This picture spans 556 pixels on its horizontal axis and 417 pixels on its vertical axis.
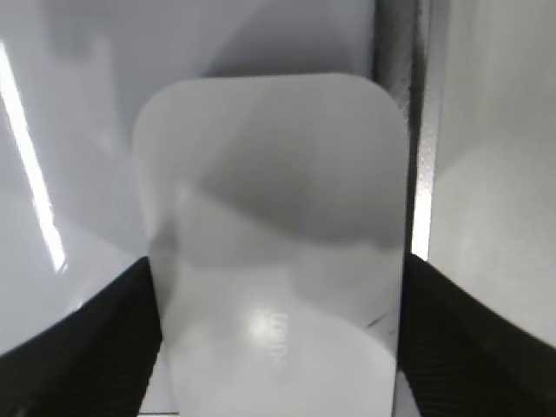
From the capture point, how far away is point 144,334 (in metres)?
0.105

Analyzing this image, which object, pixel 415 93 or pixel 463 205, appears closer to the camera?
pixel 415 93

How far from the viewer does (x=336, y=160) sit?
98 millimetres

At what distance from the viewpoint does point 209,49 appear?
117 mm

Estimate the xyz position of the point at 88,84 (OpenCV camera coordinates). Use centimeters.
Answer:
(-5.4, -3.0, 12.1)

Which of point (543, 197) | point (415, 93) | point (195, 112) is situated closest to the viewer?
point (195, 112)

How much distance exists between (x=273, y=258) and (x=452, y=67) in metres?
0.075

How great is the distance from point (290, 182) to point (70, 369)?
5.6 cm

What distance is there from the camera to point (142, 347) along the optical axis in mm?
103

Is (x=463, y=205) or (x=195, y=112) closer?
(x=195, y=112)

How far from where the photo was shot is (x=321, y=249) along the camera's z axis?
4.06 inches

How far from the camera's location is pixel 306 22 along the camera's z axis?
113 mm

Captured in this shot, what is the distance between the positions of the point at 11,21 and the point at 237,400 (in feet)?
0.392

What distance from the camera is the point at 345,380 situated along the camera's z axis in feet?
0.382

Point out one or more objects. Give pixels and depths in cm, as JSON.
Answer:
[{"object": "white eraser", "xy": [274, 252], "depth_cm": 10.3}]

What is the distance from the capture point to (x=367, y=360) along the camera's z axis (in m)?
0.114

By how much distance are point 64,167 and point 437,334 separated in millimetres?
114

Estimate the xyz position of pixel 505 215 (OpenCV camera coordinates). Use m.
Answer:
(0.074, 0.007, 0.142)
